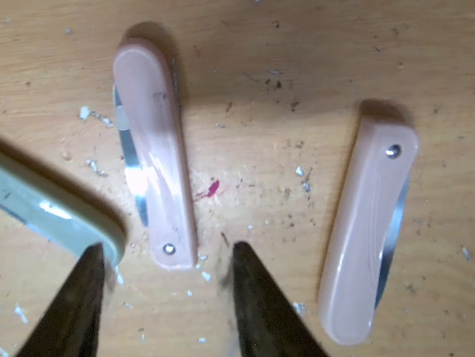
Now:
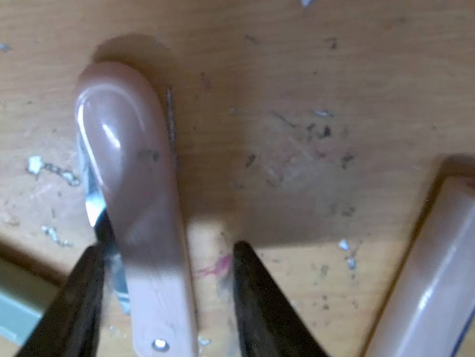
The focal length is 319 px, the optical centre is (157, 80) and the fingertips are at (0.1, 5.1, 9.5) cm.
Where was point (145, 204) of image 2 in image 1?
[157, 132]
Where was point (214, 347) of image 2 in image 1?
[210, 263]
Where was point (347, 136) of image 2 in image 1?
[292, 88]
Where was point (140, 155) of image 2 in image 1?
[154, 96]
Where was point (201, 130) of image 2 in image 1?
[195, 85]
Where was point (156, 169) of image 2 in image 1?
[164, 105]
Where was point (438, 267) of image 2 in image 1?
[360, 179]
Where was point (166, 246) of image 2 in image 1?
[173, 166]
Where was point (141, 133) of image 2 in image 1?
[154, 80]
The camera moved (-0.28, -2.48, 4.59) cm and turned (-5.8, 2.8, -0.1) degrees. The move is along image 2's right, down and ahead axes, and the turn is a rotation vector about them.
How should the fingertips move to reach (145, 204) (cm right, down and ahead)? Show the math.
In image 1: (157, 132)
Lens distortion: small
Without the rotation = (157, 132) rotated by (5.8, -2.8, 0.1) degrees = (141, 99)
Disparity in y = 99 - 204 = -105 px
Pixels from centre = 99 - 80 = 19 px
Depth = (focal length × move down - pixels from centre × move ahead) / disparity = (319 × (-2.48) - 19 × 4.59) / (-105) = (-791.12 - 87.21) / (-105) = -878.33 / (-105) = 8.4 cm
Right of the camera ≈ -0.3 cm
Down from the camera ≈ 3.0 cm
Offset = (right, down, depth) - fingertips = (-0.3, 3.0, 8.4) - (0.1, 5.1, 9.5) = (-0.4, -2.1, -1.1) cm
If I closed now, would that point be between the fingertips? no
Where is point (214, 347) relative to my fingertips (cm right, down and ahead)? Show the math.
In image 1: (210, 263)
Lens distortion: small
Without the rotation = (210, 263) rotated by (5.8, -2.8, 0.1) degrees = (192, 221)
Disparity in y = 221 - 347 = -126 px
Pixels from centre = 221 - 80 = 141 px
Depth = (focal length × move down - pixels from centre × move ahead) / disparity = (319 × (-2.48) - 141 × 4.59) / (-126) = (-791.12 - 647.19) / (-126) = -1438.31 / (-126) = 11.4 cm
Right of the camera ≈ 2.1 cm
Down from the camera ≈ 8.9 cm
Offset = (right, down, depth) - fingertips = (2.1, 8.9, 11.4) - (0.1, 5.1, 9.5) = (2.0, 3.8, 1.9) cm
If I closed now, would that point be between the fingertips? no
